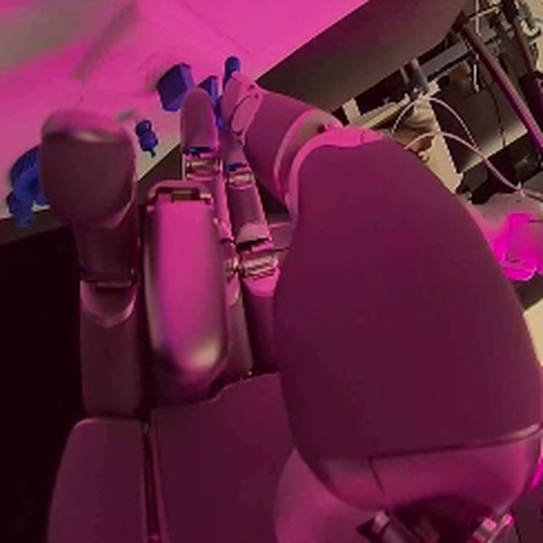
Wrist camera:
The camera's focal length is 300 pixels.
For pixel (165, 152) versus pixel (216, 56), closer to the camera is pixel (216, 56).
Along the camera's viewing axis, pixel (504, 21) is 49.7 centimetres out.
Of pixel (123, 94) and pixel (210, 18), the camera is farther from pixel (123, 94).
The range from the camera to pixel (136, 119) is 21.2 centimetres.
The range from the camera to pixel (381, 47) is 36.3 centimetres.
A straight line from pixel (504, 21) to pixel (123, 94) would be 87.1 centimetres long.
